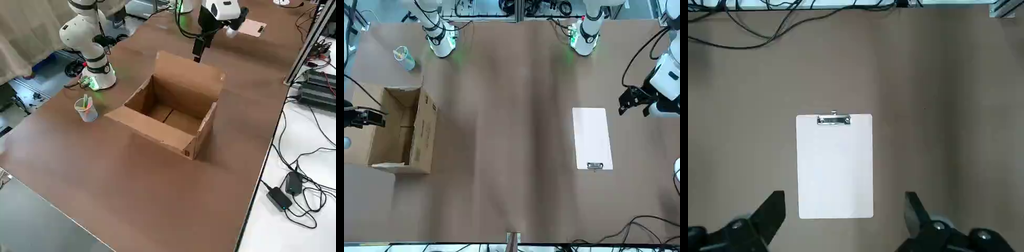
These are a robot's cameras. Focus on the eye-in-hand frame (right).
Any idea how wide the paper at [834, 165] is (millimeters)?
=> 222 mm
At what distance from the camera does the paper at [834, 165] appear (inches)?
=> 23.7 in
